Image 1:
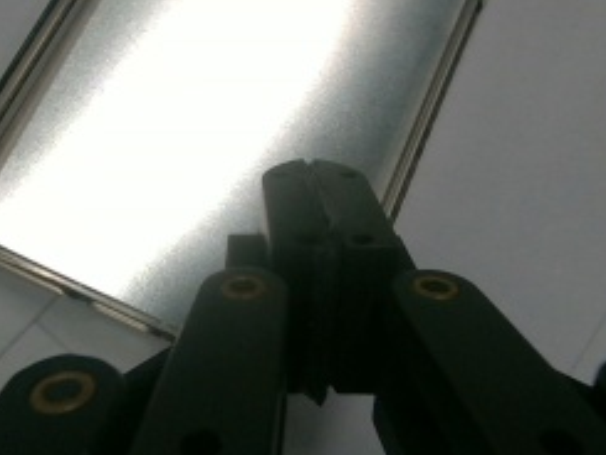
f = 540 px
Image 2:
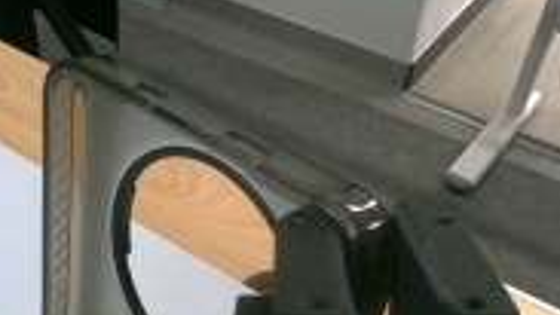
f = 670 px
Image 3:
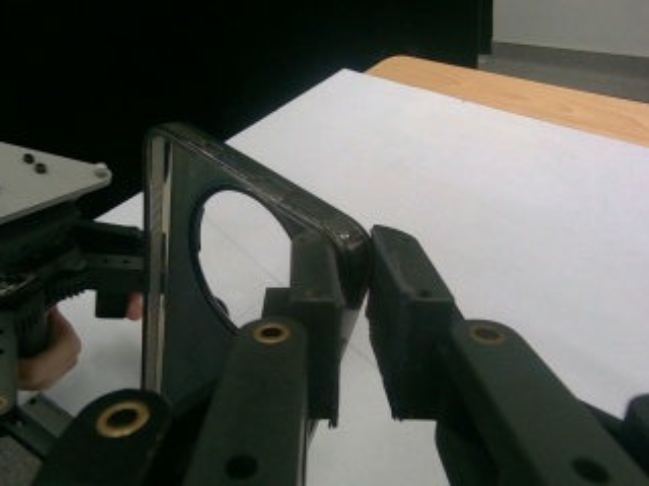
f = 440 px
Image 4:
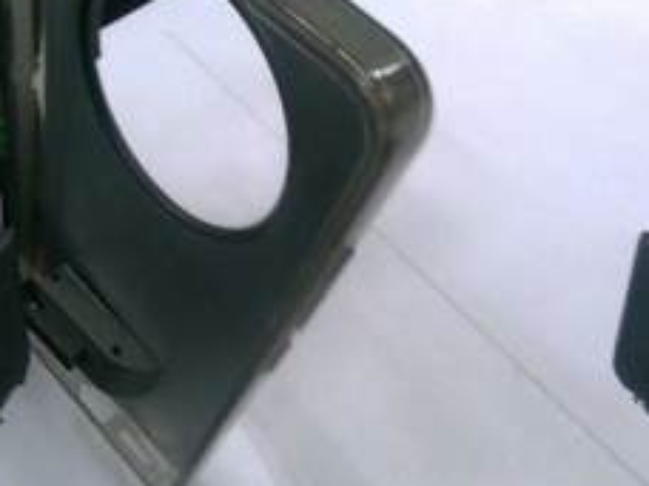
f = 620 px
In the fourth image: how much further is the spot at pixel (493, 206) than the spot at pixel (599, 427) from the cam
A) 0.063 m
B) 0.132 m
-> A) 0.063 m
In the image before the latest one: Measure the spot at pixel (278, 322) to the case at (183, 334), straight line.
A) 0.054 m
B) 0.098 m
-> B) 0.098 m
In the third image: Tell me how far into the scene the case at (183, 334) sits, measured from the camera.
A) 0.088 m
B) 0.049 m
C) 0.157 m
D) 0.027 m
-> C) 0.157 m
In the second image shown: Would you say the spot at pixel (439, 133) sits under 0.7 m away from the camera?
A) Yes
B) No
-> B) No
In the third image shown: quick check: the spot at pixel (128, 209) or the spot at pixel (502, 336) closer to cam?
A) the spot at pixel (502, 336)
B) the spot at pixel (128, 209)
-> A) the spot at pixel (502, 336)
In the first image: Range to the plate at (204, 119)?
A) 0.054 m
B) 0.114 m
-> B) 0.114 m
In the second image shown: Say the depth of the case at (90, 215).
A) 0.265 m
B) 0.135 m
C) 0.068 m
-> B) 0.135 m
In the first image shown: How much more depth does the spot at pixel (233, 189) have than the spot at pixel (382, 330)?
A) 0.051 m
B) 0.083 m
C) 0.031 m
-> C) 0.031 m
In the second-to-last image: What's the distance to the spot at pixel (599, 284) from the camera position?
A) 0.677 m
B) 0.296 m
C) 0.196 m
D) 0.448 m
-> B) 0.296 m
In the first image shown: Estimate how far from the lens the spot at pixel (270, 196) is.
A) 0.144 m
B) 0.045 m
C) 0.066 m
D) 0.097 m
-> D) 0.097 m
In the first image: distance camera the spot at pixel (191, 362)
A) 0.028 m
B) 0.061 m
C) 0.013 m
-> B) 0.061 m
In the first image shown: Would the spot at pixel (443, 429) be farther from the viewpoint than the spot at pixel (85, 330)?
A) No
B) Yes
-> A) No
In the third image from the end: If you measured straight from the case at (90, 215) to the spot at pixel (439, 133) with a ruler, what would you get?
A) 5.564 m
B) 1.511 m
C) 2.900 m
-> B) 1.511 m
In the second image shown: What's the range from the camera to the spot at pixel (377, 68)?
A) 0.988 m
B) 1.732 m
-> B) 1.732 m
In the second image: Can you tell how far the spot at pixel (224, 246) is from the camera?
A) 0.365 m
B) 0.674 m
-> A) 0.365 m
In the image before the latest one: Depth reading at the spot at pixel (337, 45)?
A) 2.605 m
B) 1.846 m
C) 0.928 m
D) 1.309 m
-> D) 1.309 m
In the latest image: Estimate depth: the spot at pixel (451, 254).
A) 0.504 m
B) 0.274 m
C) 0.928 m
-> B) 0.274 m
